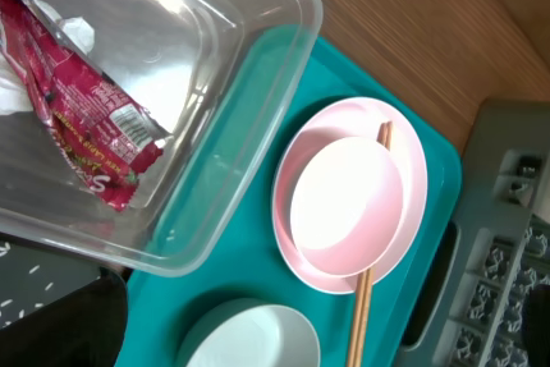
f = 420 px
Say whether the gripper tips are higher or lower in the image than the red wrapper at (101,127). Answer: In the image, the gripper tips appear lower than the red wrapper at (101,127).
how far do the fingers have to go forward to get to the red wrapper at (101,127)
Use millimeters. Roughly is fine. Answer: The axial distance from the jaws to the red wrapper is 173 mm.
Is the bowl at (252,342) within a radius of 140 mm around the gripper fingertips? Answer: No.
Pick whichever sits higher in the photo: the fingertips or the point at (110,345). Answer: The fingertips are higher in the photo.
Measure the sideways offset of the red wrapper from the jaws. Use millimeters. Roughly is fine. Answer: The left/right gap between the gripper fingers and the red wrapper measures 143 mm to the left.
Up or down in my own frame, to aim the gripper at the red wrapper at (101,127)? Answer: In gripper coordinates, pointing straight at the red wrapper at (101,127) requires the gripper to move down.
